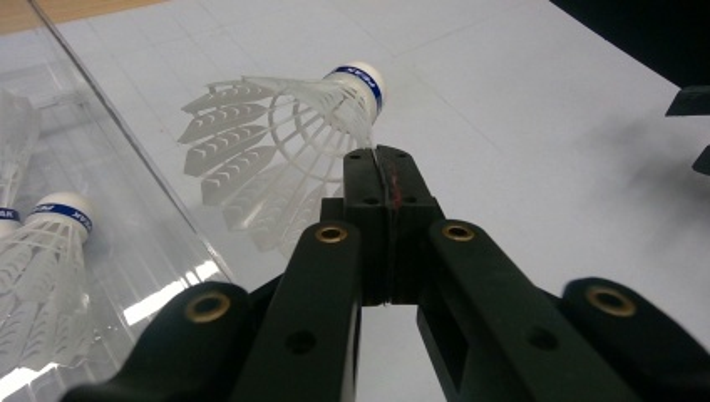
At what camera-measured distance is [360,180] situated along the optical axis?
0.10m

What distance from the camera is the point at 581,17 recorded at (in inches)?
18.49

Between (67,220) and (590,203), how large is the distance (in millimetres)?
353

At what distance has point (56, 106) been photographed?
240 mm

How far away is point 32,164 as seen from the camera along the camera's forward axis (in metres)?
0.22

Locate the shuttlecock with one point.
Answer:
(285, 143)

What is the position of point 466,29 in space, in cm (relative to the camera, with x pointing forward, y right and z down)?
(39.7, 12.2, -18.9)

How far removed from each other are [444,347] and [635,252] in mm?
283

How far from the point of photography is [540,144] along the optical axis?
0.32m

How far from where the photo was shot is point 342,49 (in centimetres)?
33.4

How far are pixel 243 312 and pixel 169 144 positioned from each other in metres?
0.22

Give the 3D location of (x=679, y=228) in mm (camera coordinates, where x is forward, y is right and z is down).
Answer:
(300, 269, 23)

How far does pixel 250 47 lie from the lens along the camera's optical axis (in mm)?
311

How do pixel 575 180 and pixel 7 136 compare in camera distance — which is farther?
pixel 575 180

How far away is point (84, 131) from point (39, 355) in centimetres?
13.9

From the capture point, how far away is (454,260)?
0.230ft

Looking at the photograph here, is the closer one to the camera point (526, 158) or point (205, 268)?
point (205, 268)

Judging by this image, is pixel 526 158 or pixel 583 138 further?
pixel 583 138
